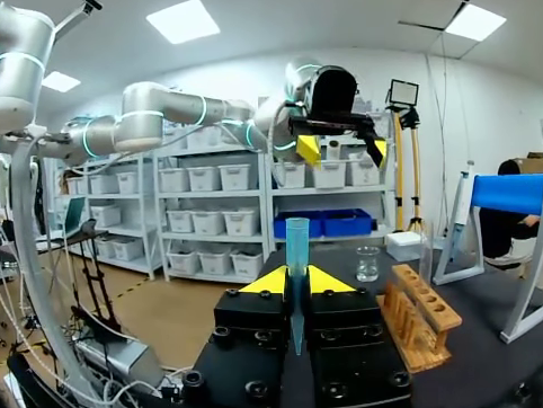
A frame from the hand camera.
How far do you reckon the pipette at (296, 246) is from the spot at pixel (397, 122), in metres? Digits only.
2.05
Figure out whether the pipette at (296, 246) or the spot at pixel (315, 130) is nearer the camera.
pipette at (296, 246)
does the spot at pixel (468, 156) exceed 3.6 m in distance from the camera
no
